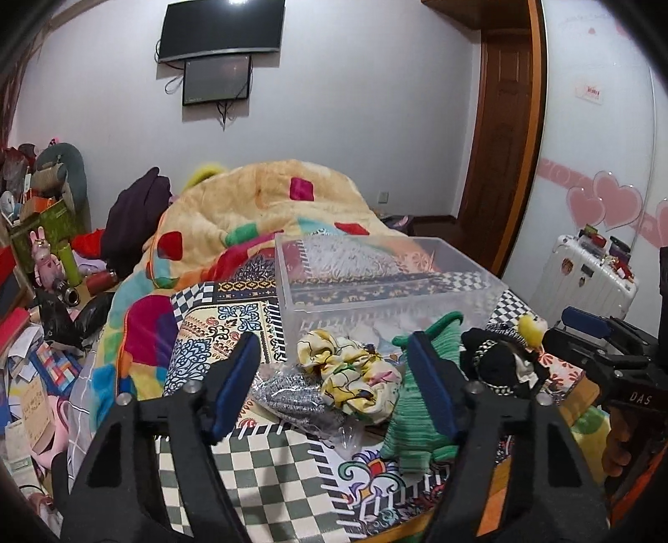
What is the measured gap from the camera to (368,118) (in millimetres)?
1546

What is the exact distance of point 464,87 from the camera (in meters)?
1.614

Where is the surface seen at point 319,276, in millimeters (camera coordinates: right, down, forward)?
(-23, 10, 380)

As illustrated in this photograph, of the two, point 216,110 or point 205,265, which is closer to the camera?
point 205,265

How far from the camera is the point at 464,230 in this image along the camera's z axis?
7.201 ft

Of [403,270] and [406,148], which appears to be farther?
[406,148]

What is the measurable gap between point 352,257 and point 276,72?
1.451 meters

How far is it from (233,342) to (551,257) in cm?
92.4

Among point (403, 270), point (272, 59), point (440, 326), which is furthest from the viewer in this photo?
point (272, 59)

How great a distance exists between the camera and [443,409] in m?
0.070

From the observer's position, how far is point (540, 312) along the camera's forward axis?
0.688 meters

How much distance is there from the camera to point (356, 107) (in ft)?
4.838

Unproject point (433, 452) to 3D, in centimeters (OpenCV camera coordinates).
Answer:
(6.5, 12.1, 12.9)

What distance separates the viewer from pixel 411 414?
0.143 metres

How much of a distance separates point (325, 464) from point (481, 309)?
0.229 m

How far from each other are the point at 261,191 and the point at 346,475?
77.0cm

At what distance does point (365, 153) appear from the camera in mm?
1693

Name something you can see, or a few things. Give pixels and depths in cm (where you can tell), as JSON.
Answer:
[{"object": "yellow patchwork blanket", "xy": [259, 209], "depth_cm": 73.0}, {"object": "clear plastic bin", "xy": [376, 293]}, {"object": "yellow floral scrunchie", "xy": [355, 376], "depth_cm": 16.0}]
